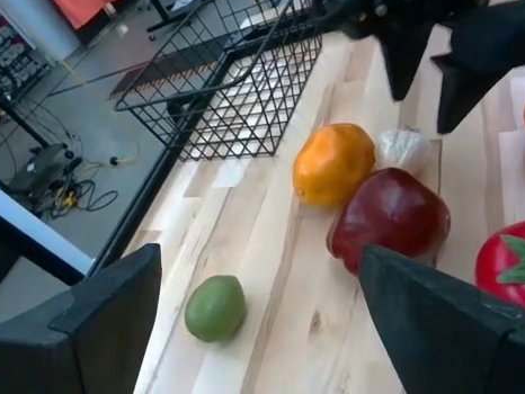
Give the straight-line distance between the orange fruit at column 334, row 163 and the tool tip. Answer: about 9.1 inches
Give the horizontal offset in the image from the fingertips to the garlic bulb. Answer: right 5.6 inches
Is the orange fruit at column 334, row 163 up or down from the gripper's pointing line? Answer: down
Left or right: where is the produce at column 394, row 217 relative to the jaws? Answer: right
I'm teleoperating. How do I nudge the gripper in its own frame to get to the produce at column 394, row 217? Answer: right 4.0 inches, down 1.7 inches and forward 5.0 inches
